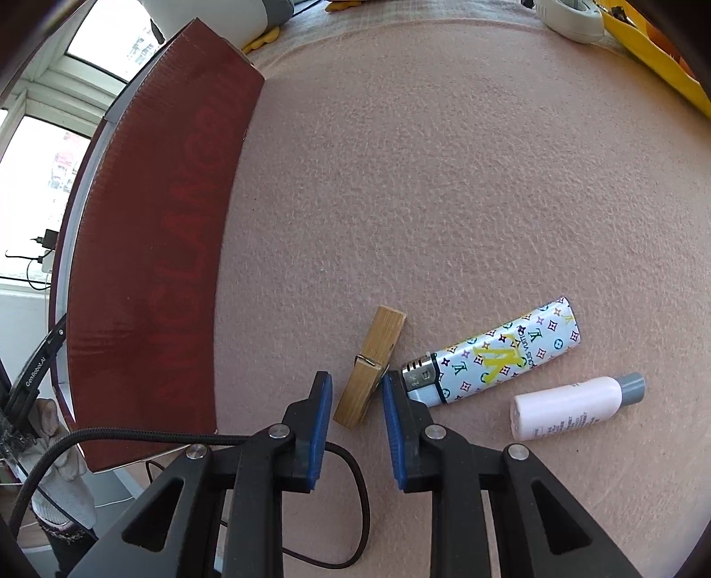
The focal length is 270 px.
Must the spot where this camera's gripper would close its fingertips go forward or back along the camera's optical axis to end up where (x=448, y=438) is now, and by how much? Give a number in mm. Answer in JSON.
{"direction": "back", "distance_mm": 57}

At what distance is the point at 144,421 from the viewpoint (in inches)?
4.34

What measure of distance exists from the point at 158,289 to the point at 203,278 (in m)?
0.036

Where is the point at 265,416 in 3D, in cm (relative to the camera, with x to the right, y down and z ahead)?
(-5.5, 6.5, 15.1)

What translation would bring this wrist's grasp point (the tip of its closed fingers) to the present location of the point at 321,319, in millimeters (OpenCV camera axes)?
(-20, -31, 12)

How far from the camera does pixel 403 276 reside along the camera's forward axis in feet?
0.419

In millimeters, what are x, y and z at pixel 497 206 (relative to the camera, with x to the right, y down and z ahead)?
(68, -49, 113)

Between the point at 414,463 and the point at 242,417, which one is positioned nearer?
the point at 414,463

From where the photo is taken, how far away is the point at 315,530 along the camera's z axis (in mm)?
136

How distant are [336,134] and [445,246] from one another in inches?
3.95

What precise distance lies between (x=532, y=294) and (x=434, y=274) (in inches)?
1.87

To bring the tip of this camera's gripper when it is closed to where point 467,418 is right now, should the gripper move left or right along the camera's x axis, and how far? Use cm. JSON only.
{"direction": "right", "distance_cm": 5.0}

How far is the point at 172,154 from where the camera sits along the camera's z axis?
11.9 cm

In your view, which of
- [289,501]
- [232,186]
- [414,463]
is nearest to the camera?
[414,463]

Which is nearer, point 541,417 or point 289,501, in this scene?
point 541,417

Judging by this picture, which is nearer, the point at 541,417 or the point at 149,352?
the point at 541,417

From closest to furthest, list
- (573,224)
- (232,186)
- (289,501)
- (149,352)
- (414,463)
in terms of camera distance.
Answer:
1. (414,463)
2. (573,224)
3. (149,352)
4. (289,501)
5. (232,186)

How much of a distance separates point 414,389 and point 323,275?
73 mm

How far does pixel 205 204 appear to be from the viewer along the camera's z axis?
153mm

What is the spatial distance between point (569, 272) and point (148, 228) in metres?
0.217

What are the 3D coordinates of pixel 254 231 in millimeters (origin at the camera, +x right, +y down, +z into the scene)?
(-65, -49, 162)

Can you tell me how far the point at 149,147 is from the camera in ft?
0.336

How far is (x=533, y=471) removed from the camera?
0.054 metres

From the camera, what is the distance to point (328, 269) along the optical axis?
14.2 centimetres

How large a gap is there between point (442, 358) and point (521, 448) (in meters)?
0.054

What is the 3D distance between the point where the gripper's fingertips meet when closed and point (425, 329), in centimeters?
4.1

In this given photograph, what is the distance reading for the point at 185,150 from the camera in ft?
0.418
